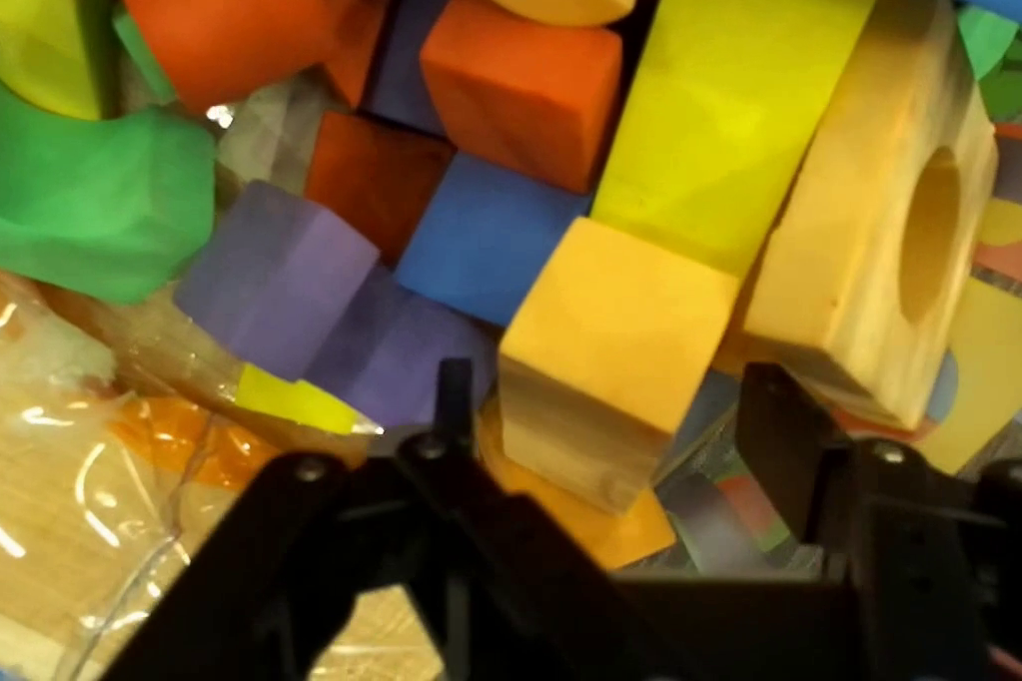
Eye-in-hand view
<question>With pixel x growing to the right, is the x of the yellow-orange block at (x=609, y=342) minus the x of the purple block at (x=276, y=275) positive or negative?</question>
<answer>Positive.</answer>
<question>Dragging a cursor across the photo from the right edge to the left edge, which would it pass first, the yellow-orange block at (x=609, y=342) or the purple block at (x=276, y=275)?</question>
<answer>The yellow-orange block.</answer>
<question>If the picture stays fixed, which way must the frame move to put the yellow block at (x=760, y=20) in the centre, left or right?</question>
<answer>Right.</answer>
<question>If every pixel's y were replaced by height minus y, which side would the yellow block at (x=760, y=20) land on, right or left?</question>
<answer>Right.</answer>
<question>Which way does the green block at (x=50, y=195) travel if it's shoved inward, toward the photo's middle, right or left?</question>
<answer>Right.</answer>
